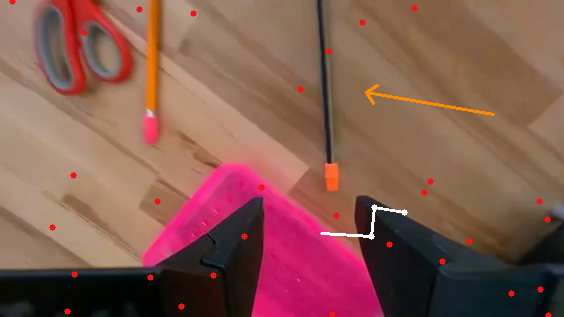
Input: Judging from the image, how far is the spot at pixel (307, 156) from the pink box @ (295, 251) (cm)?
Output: approximately 8.7cm
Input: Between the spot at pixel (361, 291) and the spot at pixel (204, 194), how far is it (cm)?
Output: approximately 16.7cm
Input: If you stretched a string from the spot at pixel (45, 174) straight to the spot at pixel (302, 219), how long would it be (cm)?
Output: approximately 24.2cm
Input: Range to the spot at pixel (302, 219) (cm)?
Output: approximately 24.8cm
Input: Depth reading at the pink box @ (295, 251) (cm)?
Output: approximately 25.5cm
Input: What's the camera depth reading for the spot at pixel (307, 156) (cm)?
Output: approximately 23.7cm
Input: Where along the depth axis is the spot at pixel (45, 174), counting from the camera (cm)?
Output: approximately 26.2cm
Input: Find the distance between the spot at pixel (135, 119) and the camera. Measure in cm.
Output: approximately 24.2cm
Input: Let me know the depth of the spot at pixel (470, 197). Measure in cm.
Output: approximately 23.5cm
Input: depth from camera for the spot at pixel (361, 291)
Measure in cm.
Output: approximately 25.9cm
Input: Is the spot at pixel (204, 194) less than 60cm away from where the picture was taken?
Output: yes
